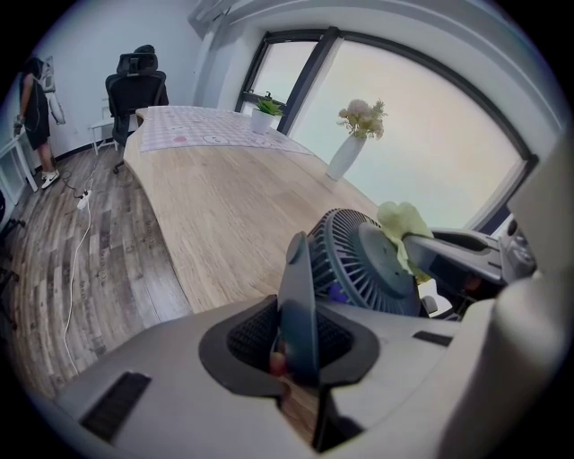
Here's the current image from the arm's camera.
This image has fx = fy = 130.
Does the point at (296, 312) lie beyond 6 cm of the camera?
Yes

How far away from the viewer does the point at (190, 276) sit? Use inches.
Approx. 4.4 in

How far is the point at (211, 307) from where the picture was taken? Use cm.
Approx. 10.4 cm

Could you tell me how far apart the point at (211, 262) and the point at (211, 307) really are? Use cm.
Approx. 4.7 cm

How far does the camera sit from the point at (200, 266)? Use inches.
Approx. 4.8 in

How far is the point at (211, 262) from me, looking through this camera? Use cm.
Approx. 13.1 cm

